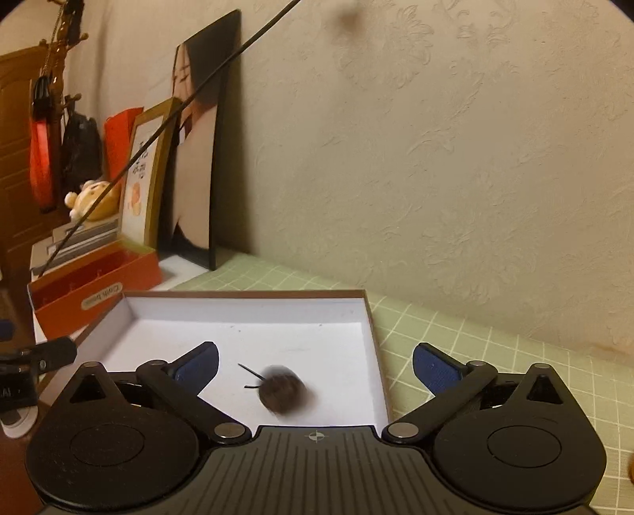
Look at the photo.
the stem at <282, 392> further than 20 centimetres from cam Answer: Yep.
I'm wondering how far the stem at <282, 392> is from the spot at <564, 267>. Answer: Around 34.3 centimetres.
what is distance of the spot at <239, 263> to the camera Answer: Around 52.3 centimetres.
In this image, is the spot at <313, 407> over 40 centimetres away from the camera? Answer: Nope.
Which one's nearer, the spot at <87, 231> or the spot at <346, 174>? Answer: The spot at <346, 174>.
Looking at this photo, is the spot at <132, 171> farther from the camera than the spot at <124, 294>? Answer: Yep.
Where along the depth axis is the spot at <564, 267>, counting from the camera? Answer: Around 26.1 centimetres.
